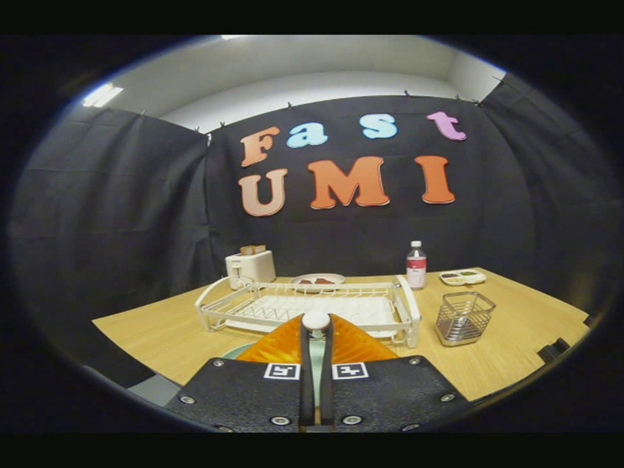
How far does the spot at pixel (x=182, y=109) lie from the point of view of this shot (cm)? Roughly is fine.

144

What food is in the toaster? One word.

Bread

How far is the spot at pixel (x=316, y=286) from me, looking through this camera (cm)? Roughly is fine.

57

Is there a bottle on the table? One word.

Yes

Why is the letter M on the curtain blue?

The letter M is orange, not blue.

